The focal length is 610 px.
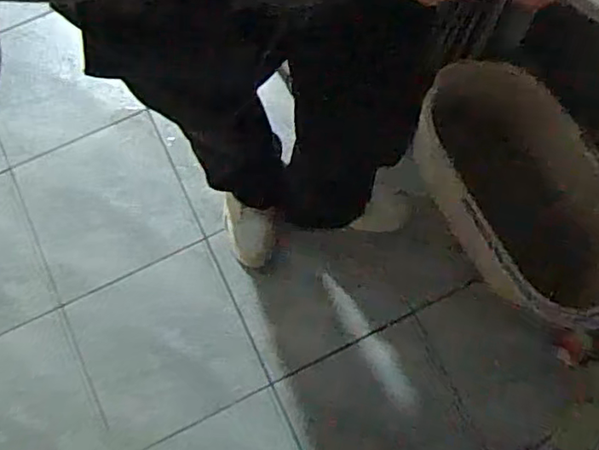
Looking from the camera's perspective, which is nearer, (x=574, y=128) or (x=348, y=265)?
(x=574, y=128)

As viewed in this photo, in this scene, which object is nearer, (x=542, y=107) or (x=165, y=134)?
(x=542, y=107)

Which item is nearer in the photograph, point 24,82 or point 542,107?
point 542,107

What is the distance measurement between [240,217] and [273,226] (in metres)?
0.062

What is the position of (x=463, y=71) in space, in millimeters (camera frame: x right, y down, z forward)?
(298, -285, 1095)

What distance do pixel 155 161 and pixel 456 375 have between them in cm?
71.3

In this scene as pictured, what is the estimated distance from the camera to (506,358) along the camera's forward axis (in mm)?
1171

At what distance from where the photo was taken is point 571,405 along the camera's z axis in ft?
3.731

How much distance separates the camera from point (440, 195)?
1.147 metres

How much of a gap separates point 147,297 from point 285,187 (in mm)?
346

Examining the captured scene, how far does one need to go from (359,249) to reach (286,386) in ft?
0.934

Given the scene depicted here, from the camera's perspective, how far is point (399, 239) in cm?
117.1

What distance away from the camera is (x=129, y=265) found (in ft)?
3.921

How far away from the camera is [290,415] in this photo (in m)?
1.147

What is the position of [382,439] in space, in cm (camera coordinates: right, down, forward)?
(14.9, 38.6, 116.8)

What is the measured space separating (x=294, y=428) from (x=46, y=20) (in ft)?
3.186

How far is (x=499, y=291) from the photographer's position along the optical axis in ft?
3.833

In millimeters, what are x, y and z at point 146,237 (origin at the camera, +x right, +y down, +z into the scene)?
(-303, 20, 1197)

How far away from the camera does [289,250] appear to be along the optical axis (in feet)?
3.733

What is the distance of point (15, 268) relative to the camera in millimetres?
1171

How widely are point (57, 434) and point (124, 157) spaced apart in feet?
1.741
